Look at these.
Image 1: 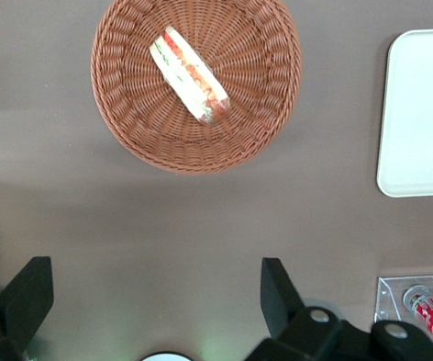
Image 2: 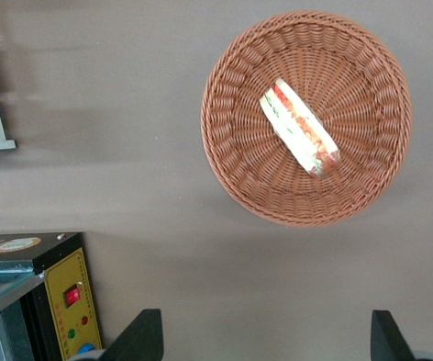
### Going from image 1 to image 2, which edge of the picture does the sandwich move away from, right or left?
Left.

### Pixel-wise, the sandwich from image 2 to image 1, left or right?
Left.

